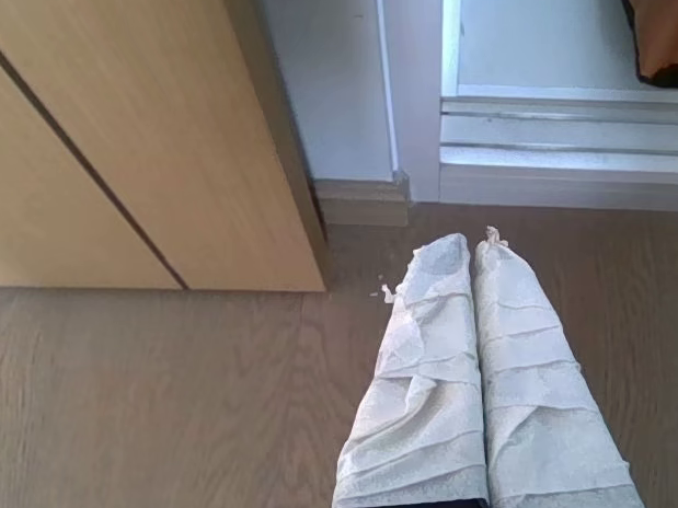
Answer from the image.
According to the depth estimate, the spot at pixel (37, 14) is 43 cm from the camera.
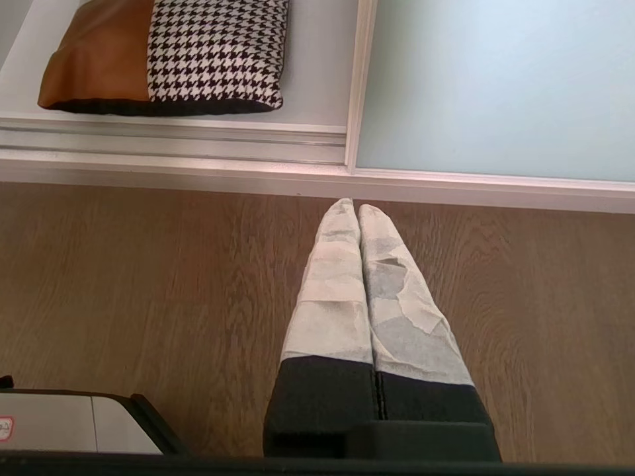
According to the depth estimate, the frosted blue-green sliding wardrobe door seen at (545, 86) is 54 cm from the camera.
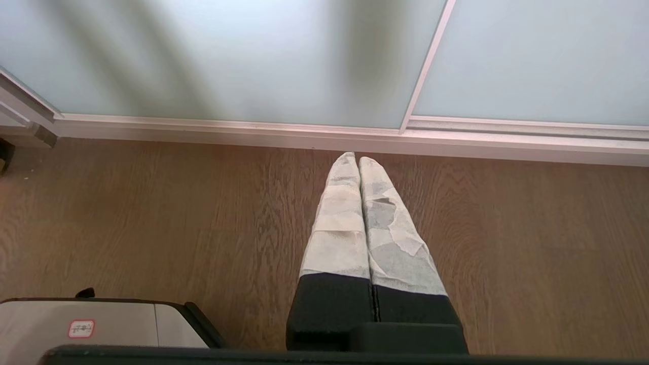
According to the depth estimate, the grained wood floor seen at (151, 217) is 75 cm from the camera.
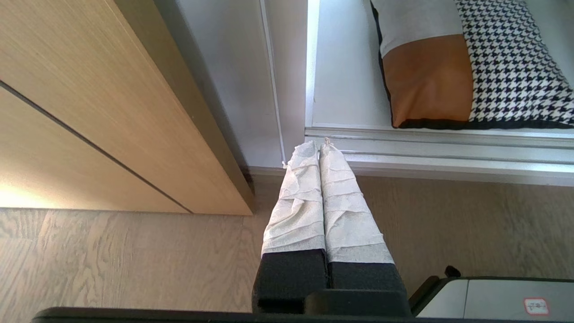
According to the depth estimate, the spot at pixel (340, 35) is 87 cm from the camera.
